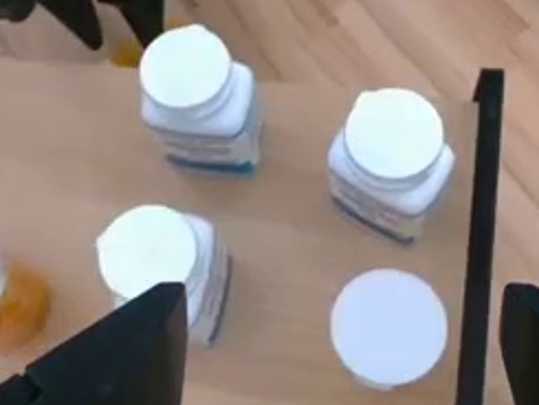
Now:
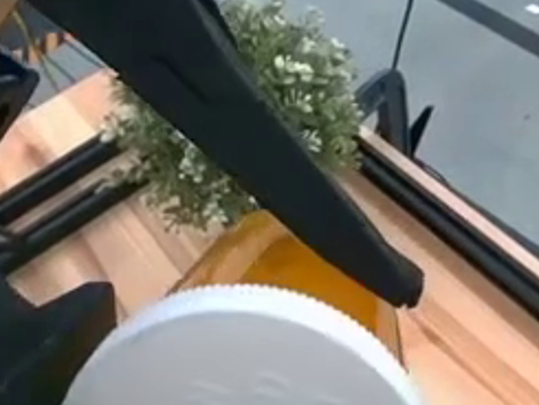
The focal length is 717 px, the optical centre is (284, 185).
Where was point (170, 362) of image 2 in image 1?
out of view
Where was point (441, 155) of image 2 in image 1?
out of view
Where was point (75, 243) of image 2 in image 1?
out of view
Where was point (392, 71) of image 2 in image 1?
out of view
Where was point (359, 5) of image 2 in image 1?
out of view
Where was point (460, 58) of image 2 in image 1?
out of view
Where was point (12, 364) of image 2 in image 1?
on the gripper
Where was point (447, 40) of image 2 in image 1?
out of view
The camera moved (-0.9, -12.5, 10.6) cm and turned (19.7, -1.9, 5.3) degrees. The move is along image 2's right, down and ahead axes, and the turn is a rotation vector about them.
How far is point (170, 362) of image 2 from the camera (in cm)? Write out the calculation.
Same point in image 1: out of view, so can't triangulate
Depth ≈ 8.1 cm
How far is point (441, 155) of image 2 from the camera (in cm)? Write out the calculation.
Same point in image 1: out of view, so can't triangulate
Depth ≈ 174.6 cm
